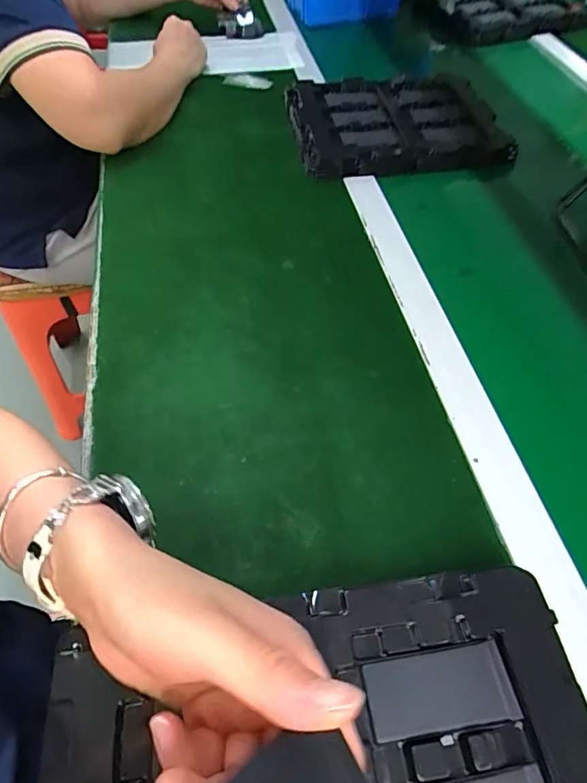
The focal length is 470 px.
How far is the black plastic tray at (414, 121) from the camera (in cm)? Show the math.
Edges: (299, 152), (514, 140)
Physical size ≈ 29.5 cm
Size in pixels = √((514 − 299)² + (152 − 140)²) = 215 px
Distance from the camera = focal length × physical size ÷ size in pixels = 470 × 29.5 ÷ 215 = 64.5 cm
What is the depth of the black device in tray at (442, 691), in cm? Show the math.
Edges: (368, 706), (509, 679)
Physical size ≈ 7.5 cm
Size in pixels = √((509 − 368)² + (706 − 679)²) = 144 px
Distance from the camera = focal length × physical size ÷ size in pixels = 470 × 7.5 ÷ 144 = 24.5 cm
